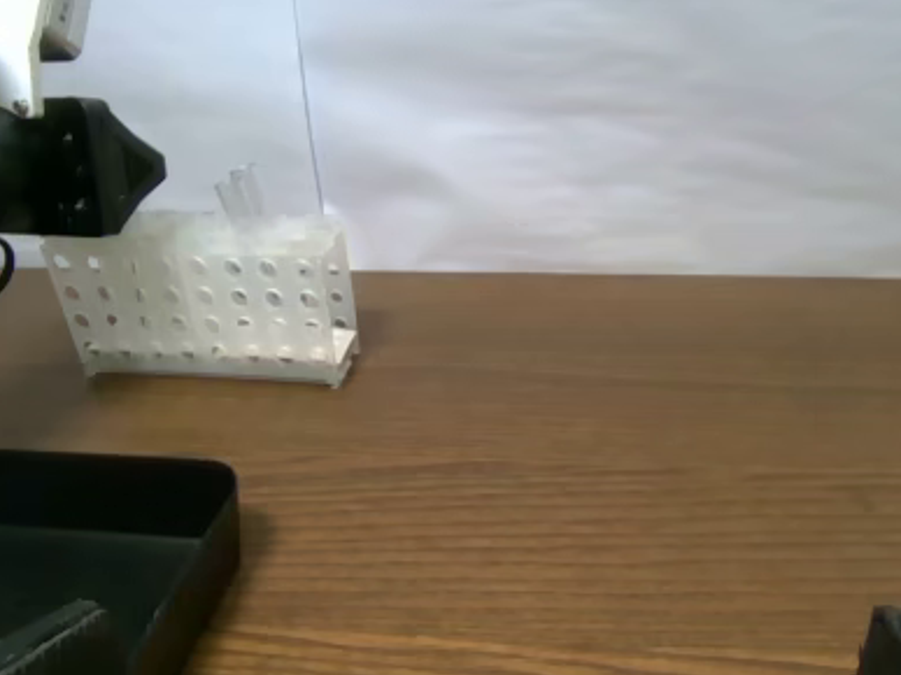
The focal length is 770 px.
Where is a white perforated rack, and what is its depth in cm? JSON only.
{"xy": [208, 301], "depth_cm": 46.3}
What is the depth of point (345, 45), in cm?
54.6
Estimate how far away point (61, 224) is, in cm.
38.2
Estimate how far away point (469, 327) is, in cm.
55.1
